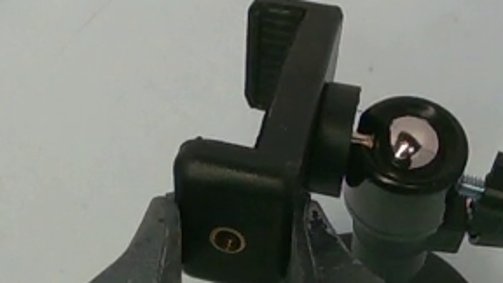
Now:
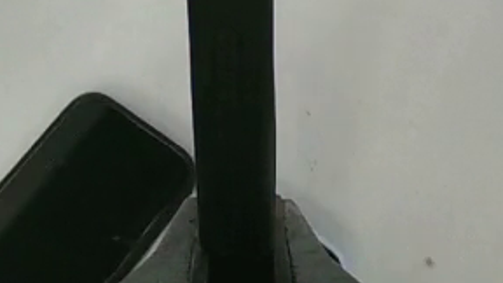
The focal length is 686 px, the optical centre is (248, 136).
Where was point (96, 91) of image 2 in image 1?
out of view
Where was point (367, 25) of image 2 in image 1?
[82, 115]
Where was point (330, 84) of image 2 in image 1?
[28, 164]
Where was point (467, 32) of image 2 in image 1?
[168, 136]
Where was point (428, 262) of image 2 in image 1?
out of view
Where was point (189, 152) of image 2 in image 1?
out of view
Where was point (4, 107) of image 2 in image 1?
out of view
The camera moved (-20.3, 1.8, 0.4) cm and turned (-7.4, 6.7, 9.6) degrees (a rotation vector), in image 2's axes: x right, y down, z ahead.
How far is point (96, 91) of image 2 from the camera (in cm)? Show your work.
Match in image 1: out of view, so can't triangulate
Depth ≈ 34.3 cm
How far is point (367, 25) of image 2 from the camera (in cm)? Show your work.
Match in image 1: (82, 115)
Lens distortion: small
With the camera's turn undone = (82, 115) rotated by (7.4, -6.7, -9.6) degrees = (-17, 60)
Disparity in x = -17 - 367 = -384 px
Pixels from centre = -17 - 248 = -265 px
Depth = (focal length × move right - pixels from centre × move ahead) / disparity = (686 × (-20.3) - (-265) × 0.4) / (-384) = (-13925.8 - (-106)) / (-384) = -13819.8 / (-384) = 36.0 cm
